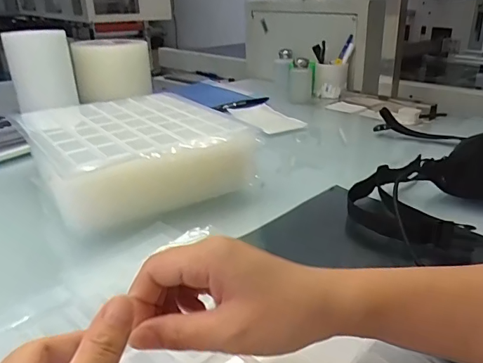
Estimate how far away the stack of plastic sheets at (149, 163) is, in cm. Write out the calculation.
Opposite edges: (39, 172), (256, 135)
True size ≈ 30.8 cm
Size in pixels = √((256 − 39)² + (172 − 135)²) = 220 px
Focal length ≈ 430 px
Distance = focal length × true size ÷ size in pixels = 430 × 30.8 ÷ 220 = 60.2 cm
